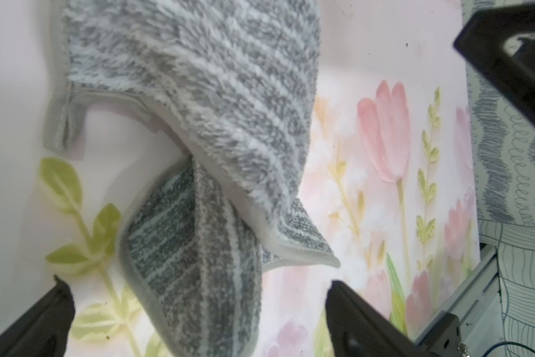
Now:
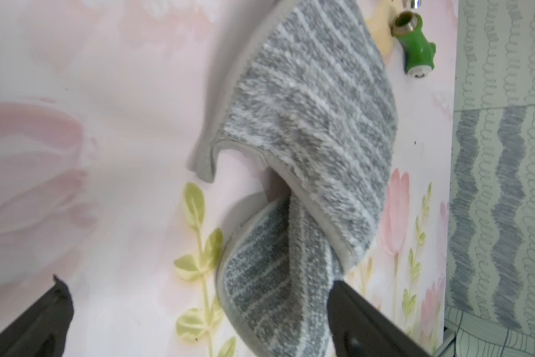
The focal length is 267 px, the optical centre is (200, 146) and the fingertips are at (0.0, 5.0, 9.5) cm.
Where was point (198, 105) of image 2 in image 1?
[36, 57]
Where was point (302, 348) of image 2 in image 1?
[205, 336]
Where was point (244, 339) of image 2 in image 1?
[158, 329]
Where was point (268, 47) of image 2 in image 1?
out of view
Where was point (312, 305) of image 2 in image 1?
[211, 278]
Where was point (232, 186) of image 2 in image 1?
[119, 149]
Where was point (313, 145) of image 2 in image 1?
[171, 67]
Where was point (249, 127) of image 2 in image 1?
[104, 68]
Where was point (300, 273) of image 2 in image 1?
[198, 241]
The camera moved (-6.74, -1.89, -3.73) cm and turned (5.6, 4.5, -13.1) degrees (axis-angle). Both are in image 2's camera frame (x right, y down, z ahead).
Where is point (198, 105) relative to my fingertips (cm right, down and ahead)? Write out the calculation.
Same point in image 1: (36, 57)
Lens distortion: small
Without the rotation = (36, 57) rotated by (-5.6, -4.5, 13.1) degrees = (35, 44)
Shift in x = 35 − 198 = -163 px
Pixels from centre = 35 − 200 = -165 px
Depth = (focal length × move right − pixels from centre × move ahead) / shift = (267 × (-6.74) − (-165) × (-3.73)) / (-163) = (-1799.58 − 615.45) / (-163) = -2415.03 / (-163) = 14.8 cm
Right of the camera ≈ -0.1 cm
Down from the camera ≈ -2.1 cm
From the fingertips = (right, down, depth) − fingertips = (-0.1, -2.1, 14.8) − (0.0, 5.0, 9.5) = (-0.1, -7.1, 5.3) cm
If I closed now, would that point be between the fingertips? no
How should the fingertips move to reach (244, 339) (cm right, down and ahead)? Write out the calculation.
Same point in image 1: (158, 329)
Lens distortion: small
Without the rotation = (158, 329) rotated by (-5.6, -4.5, 13.1) degrees = (84, 356)
Shift in x = 84 − 244 = -160 px
Pixels from centre = 84 − 200 = -116 px
Depth = (focal length × move right − pixels from centre × move ahead) / shift = (267 × (-6.74) − (-116) × (-3.73)) / (-160) = (-1799.58 − 432.68) / (-160) = -2232.26 / (-160) = 14.0 cm
Right of the camera ≈ 2.3 cm
Down from the camera ≈ 9.5 cm
From the fingertips = (right, down, depth) − fingertips = (2.3, 9.5, 14.0) − (0.0, 5.0, 9.5) = (2.3, 4.5, 4.5) cm
If I closed now, would that point be between the fingertips? no
